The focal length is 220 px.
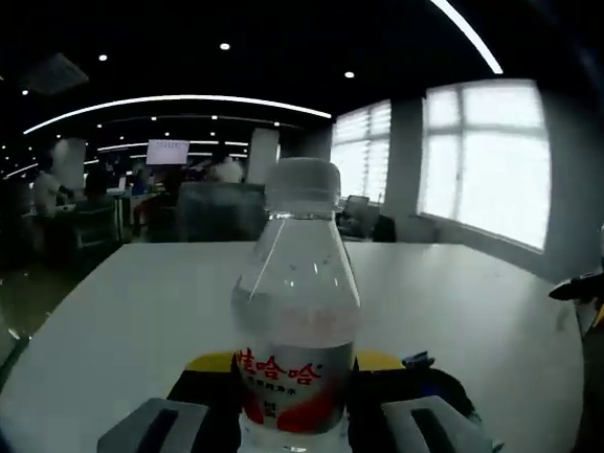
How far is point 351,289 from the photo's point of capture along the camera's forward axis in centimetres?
7.8

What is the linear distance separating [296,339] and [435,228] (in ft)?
8.99

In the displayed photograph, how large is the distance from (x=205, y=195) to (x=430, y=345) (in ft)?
3.41

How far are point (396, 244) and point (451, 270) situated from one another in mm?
357

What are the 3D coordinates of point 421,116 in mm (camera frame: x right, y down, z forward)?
(1615, -1544, 2456)

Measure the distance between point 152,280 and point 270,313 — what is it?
21.33 inches

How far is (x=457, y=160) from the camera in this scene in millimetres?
2050

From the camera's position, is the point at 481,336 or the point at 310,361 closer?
the point at 310,361

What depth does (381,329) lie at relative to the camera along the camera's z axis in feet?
1.19

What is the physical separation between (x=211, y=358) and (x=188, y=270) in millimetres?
538

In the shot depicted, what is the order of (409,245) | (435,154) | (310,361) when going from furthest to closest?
(435,154), (409,245), (310,361)

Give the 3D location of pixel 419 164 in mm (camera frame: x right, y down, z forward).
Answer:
(1532, -841, 2557)

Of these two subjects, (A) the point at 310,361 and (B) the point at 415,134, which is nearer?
(A) the point at 310,361

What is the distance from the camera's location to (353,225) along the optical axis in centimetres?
279.7

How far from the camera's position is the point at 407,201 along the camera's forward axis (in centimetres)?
275.8

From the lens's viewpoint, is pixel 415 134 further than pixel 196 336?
Yes

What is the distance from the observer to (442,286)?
0.56m

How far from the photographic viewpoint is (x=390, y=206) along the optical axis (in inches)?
119.98

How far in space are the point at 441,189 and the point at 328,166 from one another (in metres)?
2.83

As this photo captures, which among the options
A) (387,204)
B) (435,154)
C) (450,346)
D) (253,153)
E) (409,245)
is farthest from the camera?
(253,153)

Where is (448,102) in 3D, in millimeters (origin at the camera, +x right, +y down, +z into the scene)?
(1853, -1649, 2049)

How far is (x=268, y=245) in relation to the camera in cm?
8.0

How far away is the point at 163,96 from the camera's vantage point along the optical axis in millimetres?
3156
